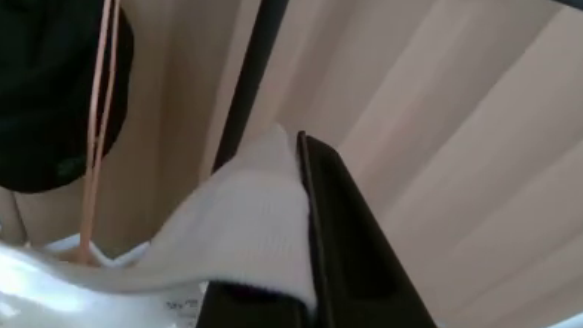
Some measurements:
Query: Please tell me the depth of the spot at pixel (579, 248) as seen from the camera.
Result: ~103cm
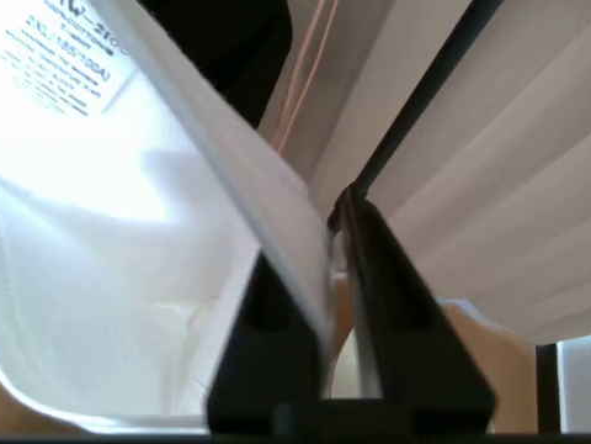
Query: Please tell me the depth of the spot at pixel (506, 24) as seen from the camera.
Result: ~55cm
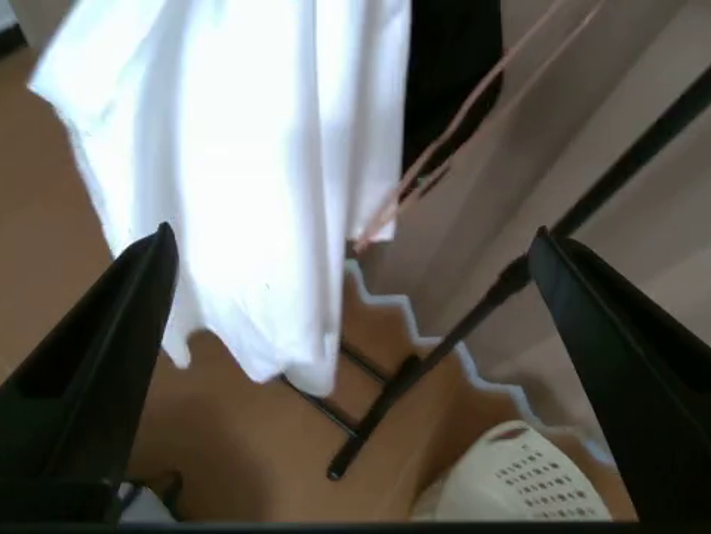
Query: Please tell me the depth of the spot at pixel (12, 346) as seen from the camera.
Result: ~118cm
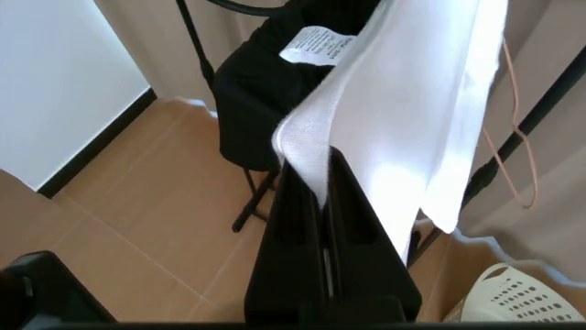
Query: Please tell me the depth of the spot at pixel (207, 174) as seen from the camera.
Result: ~162cm
